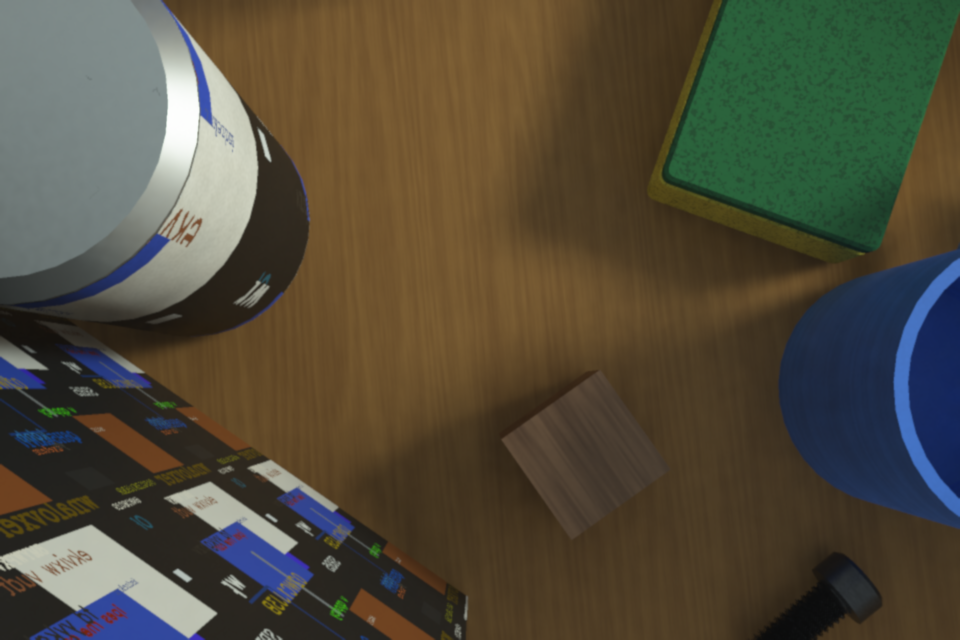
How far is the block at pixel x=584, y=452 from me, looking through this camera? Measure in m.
0.255
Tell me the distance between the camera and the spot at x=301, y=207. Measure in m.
0.272
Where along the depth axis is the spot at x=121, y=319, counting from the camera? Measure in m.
0.214
